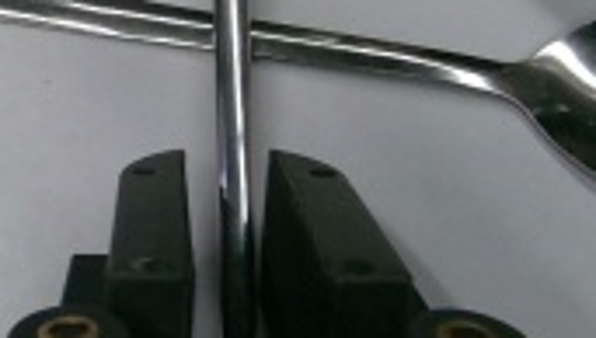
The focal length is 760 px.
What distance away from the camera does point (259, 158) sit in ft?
0.358

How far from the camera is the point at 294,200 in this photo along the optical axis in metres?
0.084

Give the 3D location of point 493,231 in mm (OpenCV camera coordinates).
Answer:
(28, 9, 118)

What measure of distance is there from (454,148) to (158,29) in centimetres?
5.0

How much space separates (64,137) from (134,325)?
53mm

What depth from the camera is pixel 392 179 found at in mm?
119

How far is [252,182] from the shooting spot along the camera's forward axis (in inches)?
3.95

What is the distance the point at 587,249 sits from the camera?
0.392ft

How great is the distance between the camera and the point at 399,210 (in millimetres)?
117

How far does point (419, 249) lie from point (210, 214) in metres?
0.035

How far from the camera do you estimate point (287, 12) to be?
12.7 centimetres

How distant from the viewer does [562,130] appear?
0.124 metres

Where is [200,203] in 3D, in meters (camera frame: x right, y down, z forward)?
(-0.012, 0.004, 0.095)

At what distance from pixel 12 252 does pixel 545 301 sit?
76 mm

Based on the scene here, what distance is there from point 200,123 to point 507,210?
47mm

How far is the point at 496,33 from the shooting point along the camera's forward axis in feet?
0.430

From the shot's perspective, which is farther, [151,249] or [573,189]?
[573,189]

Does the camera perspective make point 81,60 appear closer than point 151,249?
No

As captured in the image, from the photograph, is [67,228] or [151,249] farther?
[67,228]

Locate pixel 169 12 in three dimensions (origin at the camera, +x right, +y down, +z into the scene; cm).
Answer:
(-2.1, -2.6, 12.2)

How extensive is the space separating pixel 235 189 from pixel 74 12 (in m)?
0.047
